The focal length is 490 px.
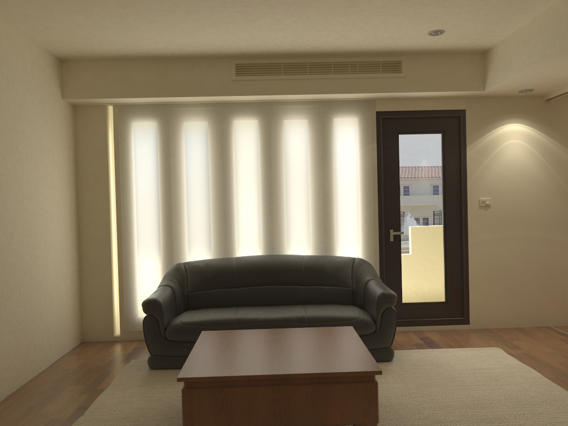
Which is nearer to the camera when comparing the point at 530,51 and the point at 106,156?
the point at 530,51

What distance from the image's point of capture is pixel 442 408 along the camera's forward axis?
3449mm

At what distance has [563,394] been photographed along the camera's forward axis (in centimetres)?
365

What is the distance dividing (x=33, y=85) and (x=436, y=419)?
431 cm

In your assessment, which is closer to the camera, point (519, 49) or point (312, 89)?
point (519, 49)

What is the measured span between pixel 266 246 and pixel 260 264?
0.40m

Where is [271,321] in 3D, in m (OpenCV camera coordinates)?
(-0.11, 0.97, 4.42)

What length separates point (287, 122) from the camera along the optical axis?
17.8ft

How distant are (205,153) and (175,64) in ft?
3.22

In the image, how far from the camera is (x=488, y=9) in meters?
4.00

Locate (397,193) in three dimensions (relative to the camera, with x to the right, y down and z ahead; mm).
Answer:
(1281, -215, 5529)

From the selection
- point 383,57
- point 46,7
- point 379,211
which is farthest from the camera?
point 379,211

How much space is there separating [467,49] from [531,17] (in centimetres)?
89

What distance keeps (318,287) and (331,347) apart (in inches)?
66.6

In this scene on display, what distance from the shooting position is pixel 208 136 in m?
5.40

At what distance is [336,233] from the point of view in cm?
546

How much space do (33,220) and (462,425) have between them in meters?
3.83

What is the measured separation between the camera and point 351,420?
9.45 feet

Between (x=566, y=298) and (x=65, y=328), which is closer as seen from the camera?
(x=65, y=328)

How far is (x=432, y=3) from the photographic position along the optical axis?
384 cm

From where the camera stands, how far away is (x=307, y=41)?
184 inches

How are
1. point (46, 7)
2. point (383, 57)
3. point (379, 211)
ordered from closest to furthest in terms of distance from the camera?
point (46, 7) → point (383, 57) → point (379, 211)

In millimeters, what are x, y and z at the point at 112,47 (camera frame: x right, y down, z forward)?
(-1633, -1580, 4694)
